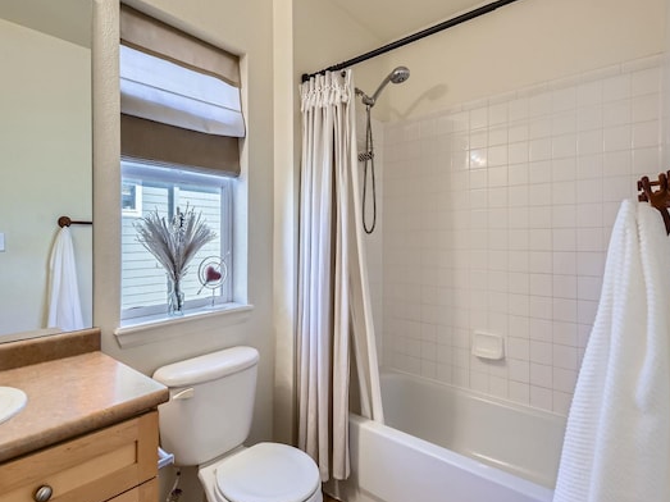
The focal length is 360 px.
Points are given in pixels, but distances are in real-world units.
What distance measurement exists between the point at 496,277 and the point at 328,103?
1.31 metres

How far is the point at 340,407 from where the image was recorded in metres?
1.70

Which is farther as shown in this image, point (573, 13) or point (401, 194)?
point (401, 194)

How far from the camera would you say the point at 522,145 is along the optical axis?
1901mm

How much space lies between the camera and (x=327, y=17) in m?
2.00

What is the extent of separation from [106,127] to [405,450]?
1.75 m

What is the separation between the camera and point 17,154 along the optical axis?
1.18 meters

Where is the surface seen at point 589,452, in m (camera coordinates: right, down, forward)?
(0.44, 0.35, 0.61)

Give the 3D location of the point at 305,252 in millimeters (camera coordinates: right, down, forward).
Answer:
(-142, 7, 1778)

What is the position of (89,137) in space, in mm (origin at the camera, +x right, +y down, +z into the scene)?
(-865, -401, 1296)

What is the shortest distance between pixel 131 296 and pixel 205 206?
0.53 meters

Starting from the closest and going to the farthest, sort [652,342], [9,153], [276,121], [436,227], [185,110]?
[652,342]
[9,153]
[185,110]
[276,121]
[436,227]

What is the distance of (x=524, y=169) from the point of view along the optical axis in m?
1.90

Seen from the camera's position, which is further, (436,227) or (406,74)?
(436,227)

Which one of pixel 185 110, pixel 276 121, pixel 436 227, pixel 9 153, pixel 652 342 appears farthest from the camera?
pixel 436 227

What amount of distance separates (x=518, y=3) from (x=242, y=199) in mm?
1808

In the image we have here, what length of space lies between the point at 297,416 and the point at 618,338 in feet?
5.30

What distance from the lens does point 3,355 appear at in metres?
1.15

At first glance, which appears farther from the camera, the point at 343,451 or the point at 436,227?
the point at 436,227

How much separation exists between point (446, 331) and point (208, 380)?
142 cm

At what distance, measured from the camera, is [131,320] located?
1515 mm

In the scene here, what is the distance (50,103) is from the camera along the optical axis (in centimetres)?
123

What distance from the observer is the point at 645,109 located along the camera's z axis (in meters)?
1.57
